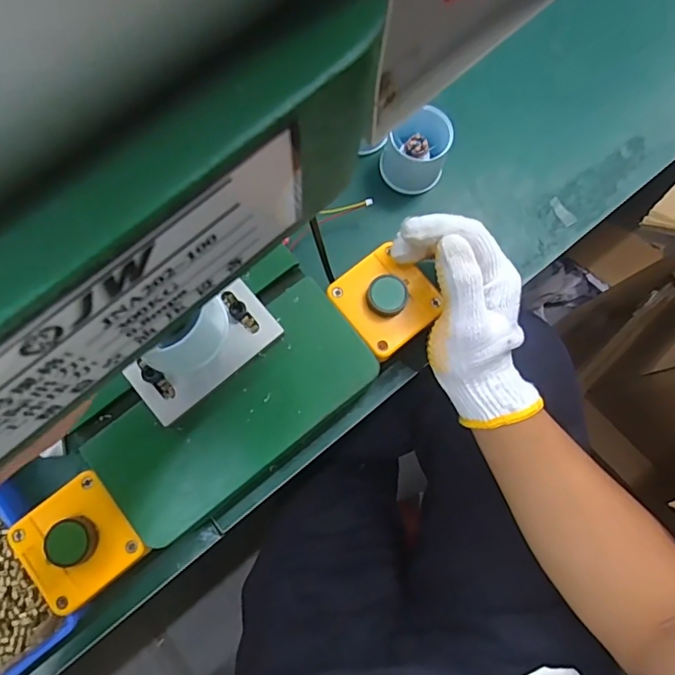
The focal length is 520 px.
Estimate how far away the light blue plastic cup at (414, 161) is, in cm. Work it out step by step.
Edges: (432, 106), (400, 193)
Actual size ≈ 8.0 cm
Size in pixels = √((432 - 400)² + (193 - 106)²) = 93 px
Depth = focal length · actual size / size in pixels = 520 · 8.0 / 93 = 44.7 cm
